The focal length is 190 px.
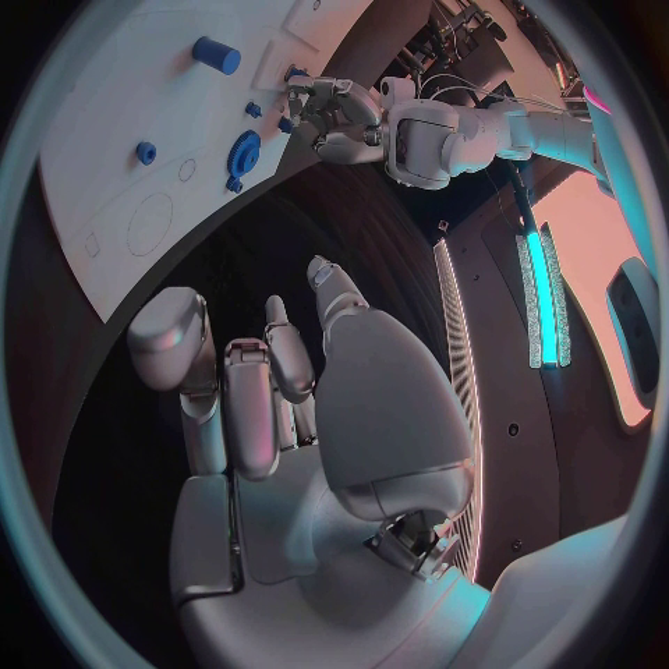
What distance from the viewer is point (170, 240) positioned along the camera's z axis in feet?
0.583

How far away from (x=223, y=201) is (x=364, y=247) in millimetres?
972

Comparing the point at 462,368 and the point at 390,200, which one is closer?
the point at 462,368

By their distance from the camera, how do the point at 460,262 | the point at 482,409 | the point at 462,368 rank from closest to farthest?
the point at 482,409, the point at 462,368, the point at 460,262

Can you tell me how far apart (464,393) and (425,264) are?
1255mm

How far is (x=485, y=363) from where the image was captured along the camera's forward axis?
115.9 centimetres

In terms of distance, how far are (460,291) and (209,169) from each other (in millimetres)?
2195

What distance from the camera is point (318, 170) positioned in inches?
44.81

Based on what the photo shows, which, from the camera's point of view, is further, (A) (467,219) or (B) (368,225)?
(A) (467,219)

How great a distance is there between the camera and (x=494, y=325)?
4.007 ft

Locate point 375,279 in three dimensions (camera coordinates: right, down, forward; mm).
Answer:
(264, -255, 1036)

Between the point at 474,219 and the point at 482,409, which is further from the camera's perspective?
the point at 474,219

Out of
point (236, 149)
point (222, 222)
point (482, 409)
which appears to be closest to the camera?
point (236, 149)

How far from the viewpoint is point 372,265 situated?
1.078m

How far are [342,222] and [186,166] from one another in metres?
1.026

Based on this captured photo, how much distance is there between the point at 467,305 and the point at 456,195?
1.579 metres

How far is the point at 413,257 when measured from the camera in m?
1.701

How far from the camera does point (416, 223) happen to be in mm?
2435

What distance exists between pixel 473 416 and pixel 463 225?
88.13 inches

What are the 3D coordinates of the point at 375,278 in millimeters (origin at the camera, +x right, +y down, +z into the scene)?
(266, -264, 1044)

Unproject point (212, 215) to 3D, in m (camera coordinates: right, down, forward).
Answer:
(-0.203, -0.166, 0.262)

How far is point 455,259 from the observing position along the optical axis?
78.67 inches

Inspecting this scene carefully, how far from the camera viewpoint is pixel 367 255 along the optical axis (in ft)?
3.548
